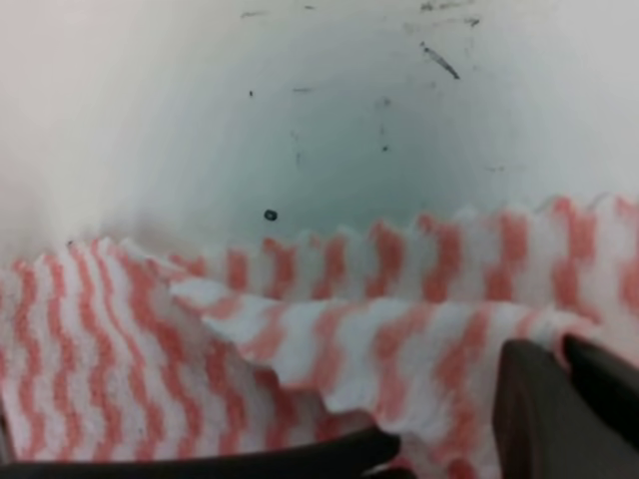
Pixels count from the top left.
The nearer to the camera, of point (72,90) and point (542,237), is point (542,237).
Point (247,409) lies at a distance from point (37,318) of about 71 mm.
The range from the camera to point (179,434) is 160 mm.
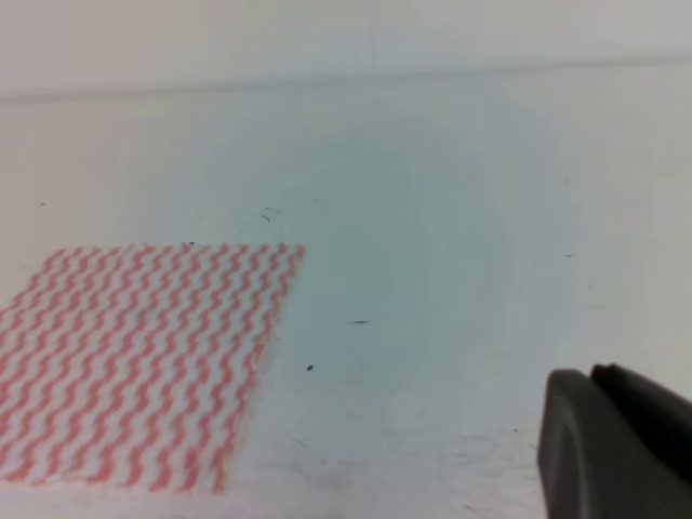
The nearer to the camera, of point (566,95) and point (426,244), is point (426,244).
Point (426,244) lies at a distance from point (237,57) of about 315 mm.
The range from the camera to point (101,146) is 563 mm.
